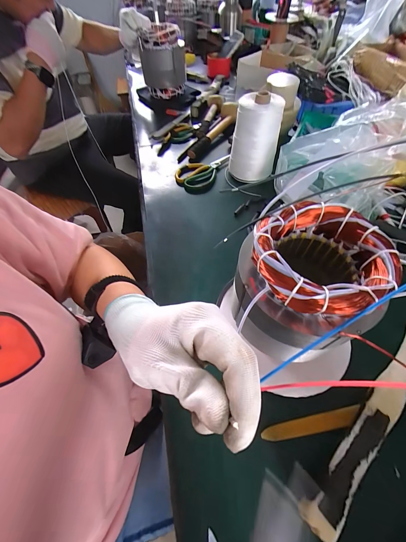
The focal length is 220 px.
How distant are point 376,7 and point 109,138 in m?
1.336

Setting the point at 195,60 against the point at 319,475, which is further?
the point at 195,60

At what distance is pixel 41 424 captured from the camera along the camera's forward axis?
0.186m

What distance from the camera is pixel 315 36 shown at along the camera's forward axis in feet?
3.264

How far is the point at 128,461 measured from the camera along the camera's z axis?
36.3cm

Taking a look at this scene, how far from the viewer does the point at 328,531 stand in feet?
0.709

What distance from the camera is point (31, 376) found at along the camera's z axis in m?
0.187

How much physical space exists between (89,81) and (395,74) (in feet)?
7.741

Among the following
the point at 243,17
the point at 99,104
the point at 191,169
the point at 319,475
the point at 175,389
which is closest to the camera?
the point at 175,389

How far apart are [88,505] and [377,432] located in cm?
32.3

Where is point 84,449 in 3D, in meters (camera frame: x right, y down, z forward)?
(-0.118, 0.177, 0.224)

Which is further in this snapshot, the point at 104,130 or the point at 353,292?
the point at 104,130

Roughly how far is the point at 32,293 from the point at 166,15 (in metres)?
1.486

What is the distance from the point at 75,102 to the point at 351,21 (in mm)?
1351

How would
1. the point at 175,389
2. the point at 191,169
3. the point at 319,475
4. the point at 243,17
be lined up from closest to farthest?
1. the point at 175,389
2. the point at 319,475
3. the point at 191,169
4. the point at 243,17

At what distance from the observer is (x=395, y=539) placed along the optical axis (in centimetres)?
23.4

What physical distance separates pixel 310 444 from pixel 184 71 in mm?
1146

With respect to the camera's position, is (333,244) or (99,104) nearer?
(333,244)

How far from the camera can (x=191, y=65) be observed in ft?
3.371

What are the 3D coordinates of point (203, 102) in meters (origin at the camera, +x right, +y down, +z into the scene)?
(0.001, -0.581, 0.776)

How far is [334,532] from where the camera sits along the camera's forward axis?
21.6 centimetres

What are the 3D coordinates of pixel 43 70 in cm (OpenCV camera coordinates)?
(-44.5, -55.8, 62.6)

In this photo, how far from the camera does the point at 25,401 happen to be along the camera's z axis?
0.179 meters
